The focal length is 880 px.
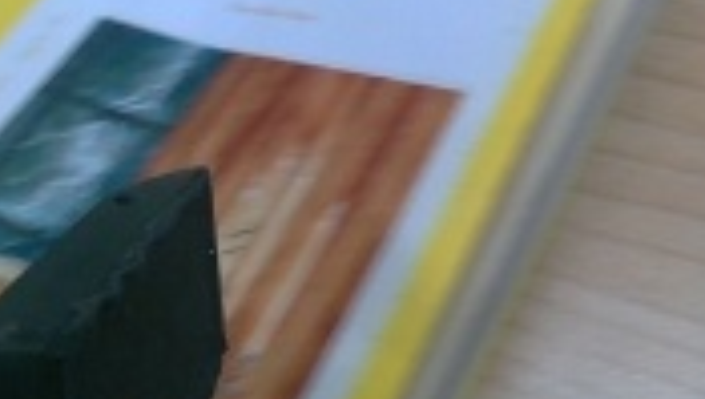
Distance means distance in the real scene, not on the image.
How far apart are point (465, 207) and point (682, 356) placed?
4.2 cm

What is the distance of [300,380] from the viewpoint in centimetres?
12.1

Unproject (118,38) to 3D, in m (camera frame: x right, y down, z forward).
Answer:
(-0.042, -0.030, 0.165)

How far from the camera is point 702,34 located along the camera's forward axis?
16.1 cm

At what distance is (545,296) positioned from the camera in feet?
0.461

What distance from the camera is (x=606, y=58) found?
15.2 cm

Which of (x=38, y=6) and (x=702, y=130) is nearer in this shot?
(x=702, y=130)

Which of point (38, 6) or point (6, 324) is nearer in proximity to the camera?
point (6, 324)

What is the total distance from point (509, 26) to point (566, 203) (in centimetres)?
3.2

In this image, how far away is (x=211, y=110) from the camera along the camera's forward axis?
5.91 inches

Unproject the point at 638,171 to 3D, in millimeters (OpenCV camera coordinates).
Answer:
(50, -5, 149)

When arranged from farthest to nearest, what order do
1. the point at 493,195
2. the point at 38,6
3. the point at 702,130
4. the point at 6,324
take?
the point at 38,6 > the point at 702,130 > the point at 493,195 > the point at 6,324

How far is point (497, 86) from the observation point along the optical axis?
13.6cm

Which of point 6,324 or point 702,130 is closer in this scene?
point 6,324

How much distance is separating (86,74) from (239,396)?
0.232 feet

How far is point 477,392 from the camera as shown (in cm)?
13.5

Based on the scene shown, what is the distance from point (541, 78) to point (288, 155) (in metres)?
0.042

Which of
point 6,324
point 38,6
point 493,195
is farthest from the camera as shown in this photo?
point 38,6

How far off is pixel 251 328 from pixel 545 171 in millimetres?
54

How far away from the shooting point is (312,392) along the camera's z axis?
119 millimetres

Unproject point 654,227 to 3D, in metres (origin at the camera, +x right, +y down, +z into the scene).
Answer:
(0.051, 0.005, 0.143)

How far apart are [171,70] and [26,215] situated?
0.113ft

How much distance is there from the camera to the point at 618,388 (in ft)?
0.427
